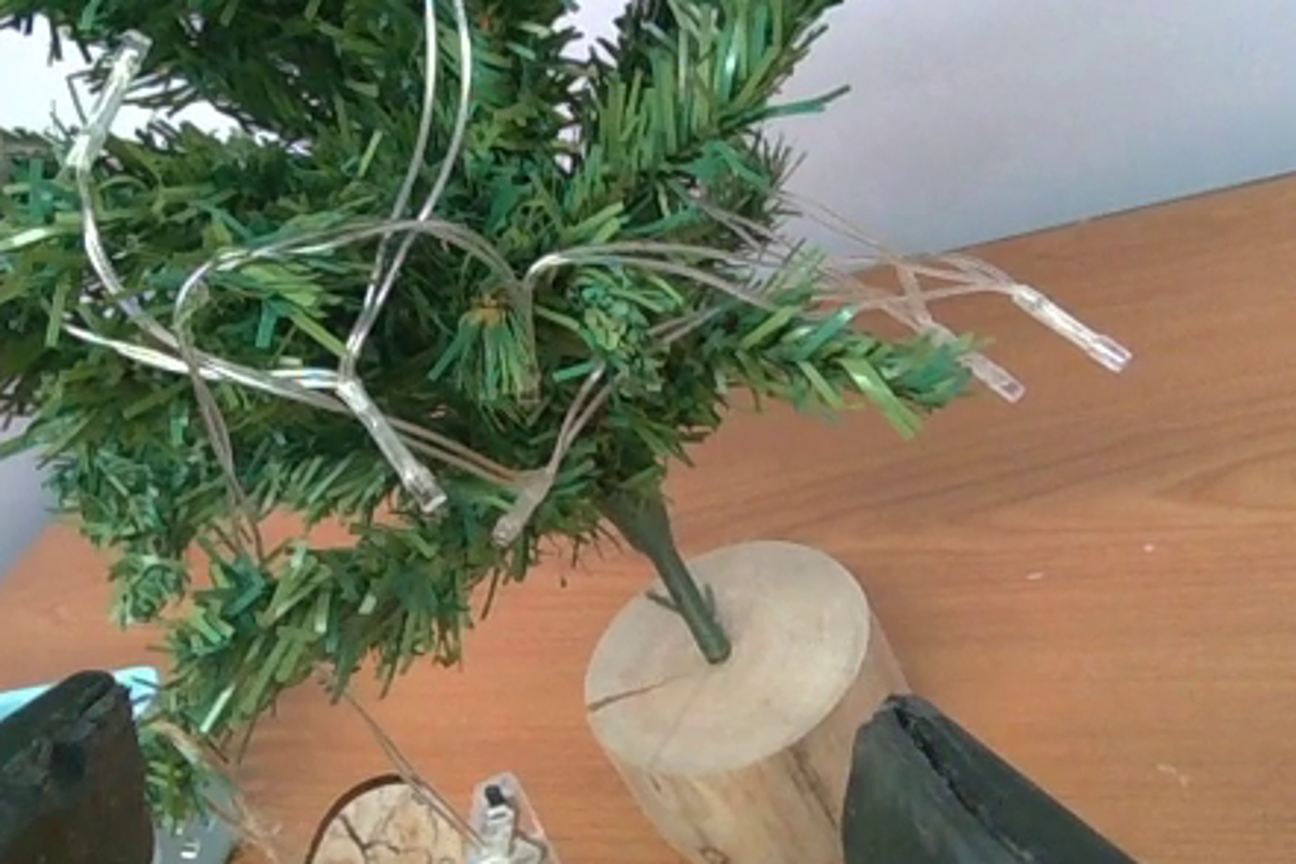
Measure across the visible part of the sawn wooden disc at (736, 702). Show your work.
True size ~ 10.1 cm
Edge pixels: (680, 849), (797, 545)
Size in pixels = sqrt((797 - 680)**2 + (849 - 545)**2) = 326 px
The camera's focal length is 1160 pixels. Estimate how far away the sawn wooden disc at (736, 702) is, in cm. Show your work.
Distance = focal length * true size / size in pixels = 1160 * 10.1 / 326 = 35.9 cm
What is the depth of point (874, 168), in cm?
59.5
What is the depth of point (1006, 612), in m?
0.377
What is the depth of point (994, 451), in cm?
44.2
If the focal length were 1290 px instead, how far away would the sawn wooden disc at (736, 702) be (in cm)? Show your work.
Distance = focal length * true size / size in pixels = 1290 * 10.1 / 326 = 40.0 cm
